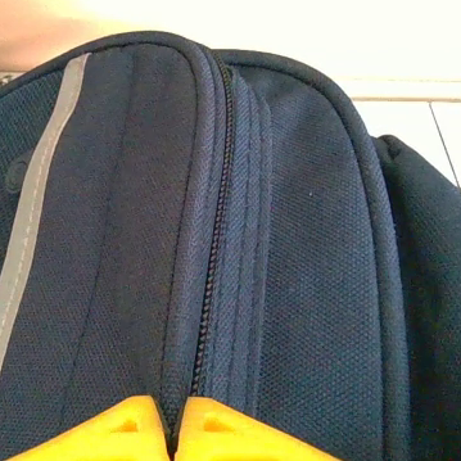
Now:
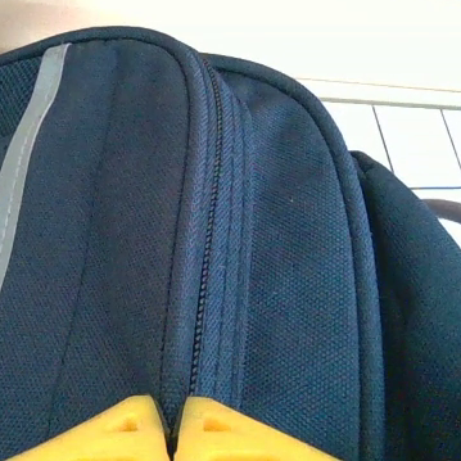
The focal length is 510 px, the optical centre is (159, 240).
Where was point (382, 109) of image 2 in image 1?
[440, 106]
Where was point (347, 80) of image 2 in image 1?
[400, 78]
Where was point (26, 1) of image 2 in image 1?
[69, 18]
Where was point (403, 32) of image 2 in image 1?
[460, 24]
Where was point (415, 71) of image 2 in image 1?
out of view
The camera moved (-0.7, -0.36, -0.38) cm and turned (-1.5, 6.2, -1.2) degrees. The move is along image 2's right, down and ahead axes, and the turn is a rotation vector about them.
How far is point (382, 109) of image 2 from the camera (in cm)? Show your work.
In image 1: (440, 106)
Lens distortion: small
Corrected for the turn = (440, 106) rotated by (1.5, -6.2, 1.2) degrees = (376, 104)
Parallax in x = 376 - 382 = -6 px, too small to triangulate
Depth ≈ 55.0 cm
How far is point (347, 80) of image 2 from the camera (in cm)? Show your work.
In image 1: (400, 78)
Lens distortion: small
Corrected for the turn = (400, 78) rotated by (1.5, -6.2, 1.2) degrees = (341, 75)
Parallax in x = 341 - 347 = -6 px, too small to triangulate
Depth ≈ 53.8 cm
